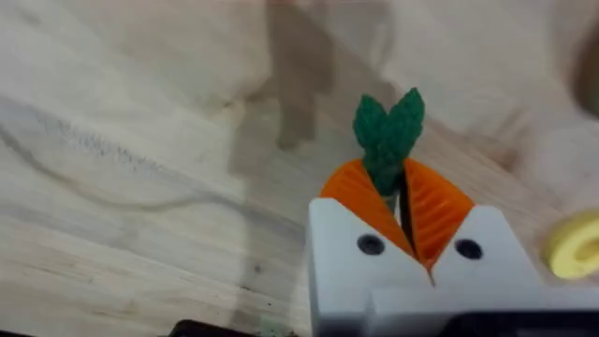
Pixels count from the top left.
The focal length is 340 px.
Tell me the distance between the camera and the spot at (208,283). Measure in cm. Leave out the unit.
29.9
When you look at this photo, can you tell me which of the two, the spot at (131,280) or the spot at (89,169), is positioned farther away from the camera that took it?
spot at (131,280)
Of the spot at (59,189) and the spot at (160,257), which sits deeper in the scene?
spot at (160,257)
